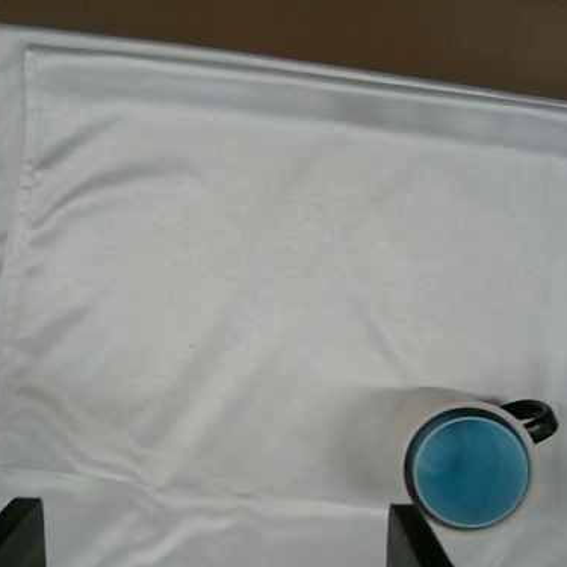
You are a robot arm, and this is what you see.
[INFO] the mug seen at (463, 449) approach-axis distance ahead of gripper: 244 millimeters
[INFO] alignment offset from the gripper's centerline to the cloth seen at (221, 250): Left: 17 millimeters, up: 82 millimeters
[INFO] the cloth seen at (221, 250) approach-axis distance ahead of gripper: 329 millimeters
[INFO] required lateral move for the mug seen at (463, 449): Right
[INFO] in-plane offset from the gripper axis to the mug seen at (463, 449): Right: 157 millimeters, down: 59 millimeters
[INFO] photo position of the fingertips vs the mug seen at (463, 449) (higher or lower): Lower
